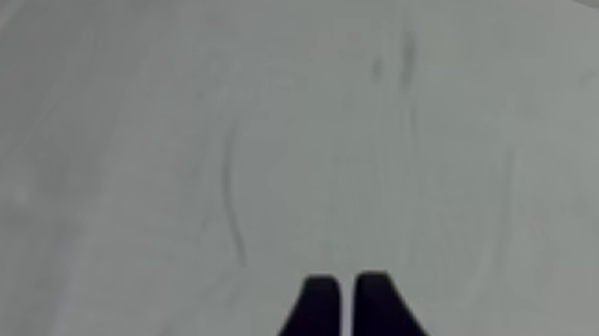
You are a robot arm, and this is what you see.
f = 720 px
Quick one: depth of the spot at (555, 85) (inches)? About 21.2 in.
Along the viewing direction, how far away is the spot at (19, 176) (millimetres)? About 360 mm.
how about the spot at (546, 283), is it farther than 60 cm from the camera No.
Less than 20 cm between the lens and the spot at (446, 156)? No.
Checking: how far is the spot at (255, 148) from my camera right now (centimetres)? About 41.3 cm.
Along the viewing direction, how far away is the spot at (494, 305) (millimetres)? About 366 mm.
